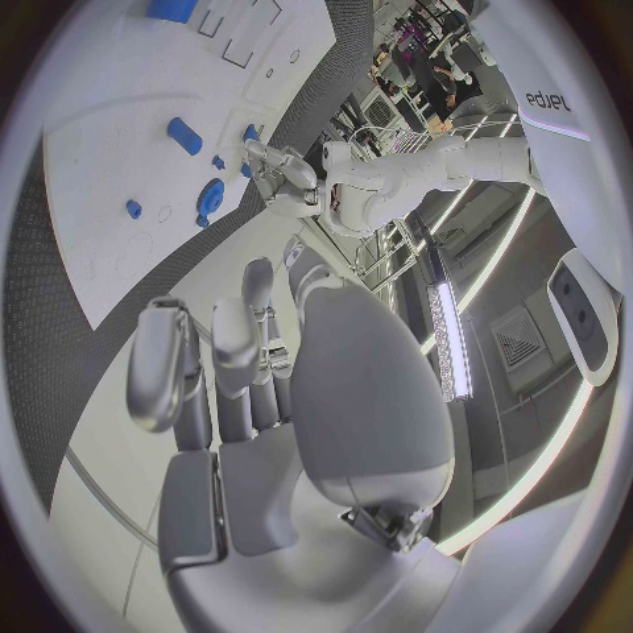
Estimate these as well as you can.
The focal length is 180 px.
Q: Of the surface at (305, 118) and the surface at (214, 144), which has the smaller depth?
A: surface at (214, 144)
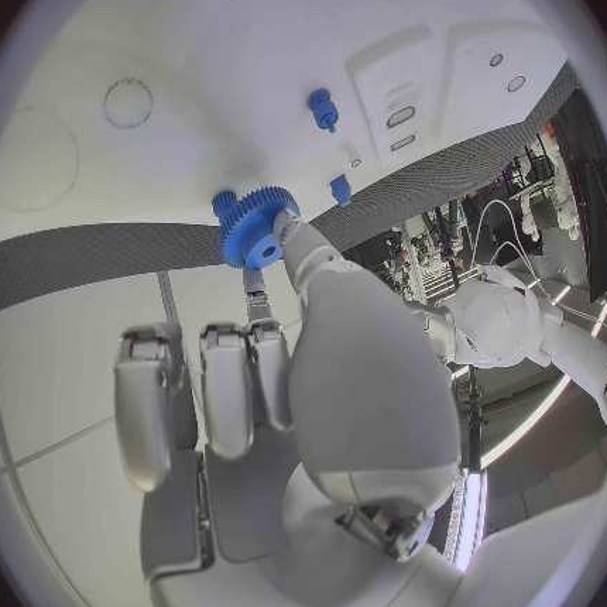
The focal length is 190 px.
Q: Of the surface at (213, 237) and the surface at (377, 131), which has the smaller depth?
A: surface at (377, 131)
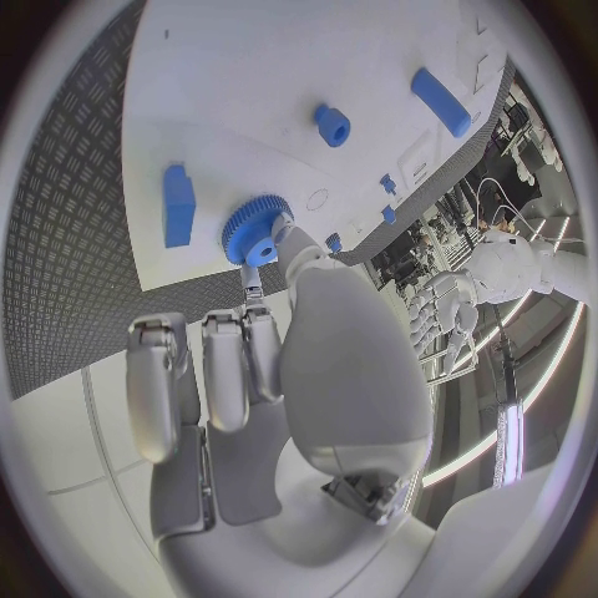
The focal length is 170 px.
Q: Of the surface at (405, 178) and the surface at (224, 171), which has the smaller depth?
A: surface at (224, 171)
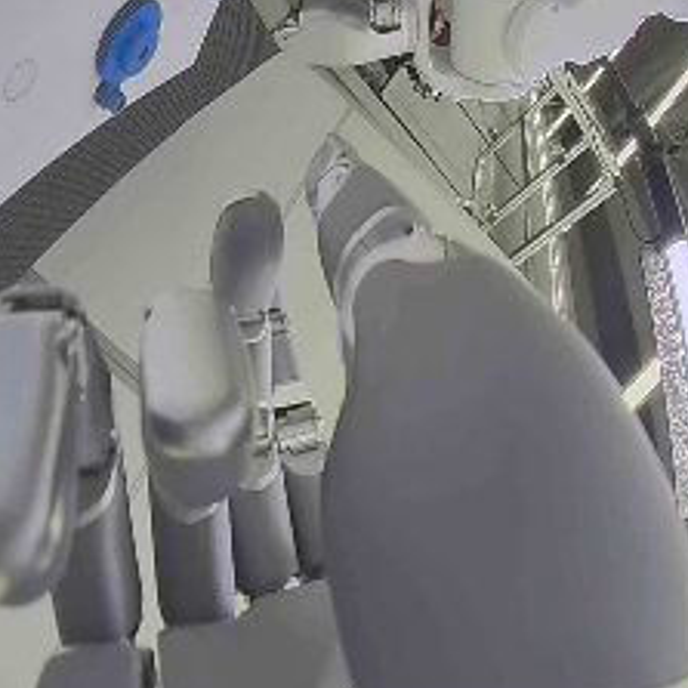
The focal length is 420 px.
Q: Of the surface at (109, 128) and the surface at (683, 405), which has the smaller depth?
A: surface at (109, 128)
